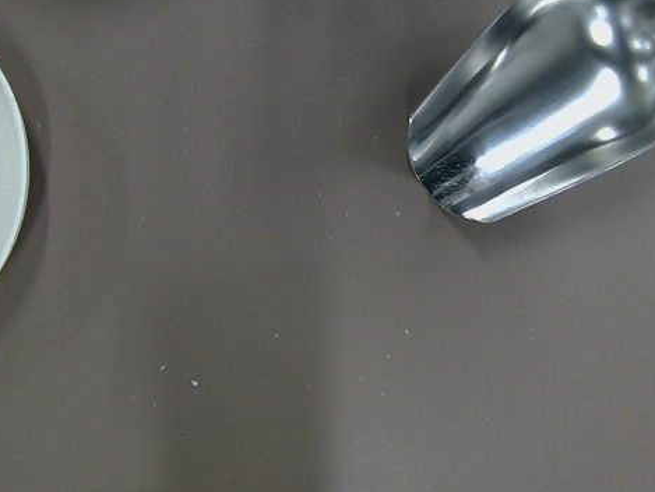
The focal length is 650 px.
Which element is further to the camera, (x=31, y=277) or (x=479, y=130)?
(x=31, y=277)

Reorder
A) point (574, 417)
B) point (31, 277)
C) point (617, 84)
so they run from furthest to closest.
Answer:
point (31, 277) > point (574, 417) > point (617, 84)

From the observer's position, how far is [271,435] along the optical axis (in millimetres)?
350

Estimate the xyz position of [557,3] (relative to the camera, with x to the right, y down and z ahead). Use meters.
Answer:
(0.112, -0.118, 0.309)

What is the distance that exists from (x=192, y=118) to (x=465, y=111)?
0.488ft

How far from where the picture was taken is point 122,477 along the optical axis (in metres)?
0.36

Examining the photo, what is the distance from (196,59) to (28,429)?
22.4cm

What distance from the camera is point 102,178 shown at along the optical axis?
0.36m

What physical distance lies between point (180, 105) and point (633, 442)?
0.30 metres

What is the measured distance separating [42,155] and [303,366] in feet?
0.62

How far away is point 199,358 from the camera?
0.35 meters

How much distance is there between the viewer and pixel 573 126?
31.5cm

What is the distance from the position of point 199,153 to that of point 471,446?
8.43 inches

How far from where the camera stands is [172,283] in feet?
1.17

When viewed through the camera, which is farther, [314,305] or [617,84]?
[314,305]

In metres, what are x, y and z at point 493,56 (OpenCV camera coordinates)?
(0.082, -0.094, 0.316)

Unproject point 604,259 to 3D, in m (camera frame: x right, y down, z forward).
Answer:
(0.145, 0.007, 0.339)

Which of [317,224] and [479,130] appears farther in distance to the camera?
[317,224]

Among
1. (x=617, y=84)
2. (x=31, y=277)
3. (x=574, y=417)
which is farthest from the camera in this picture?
(x=31, y=277)

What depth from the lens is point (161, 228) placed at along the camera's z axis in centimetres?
35.6

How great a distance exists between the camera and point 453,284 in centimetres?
34.4

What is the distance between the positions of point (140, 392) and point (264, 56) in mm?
196

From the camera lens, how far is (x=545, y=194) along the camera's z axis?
32.4 centimetres
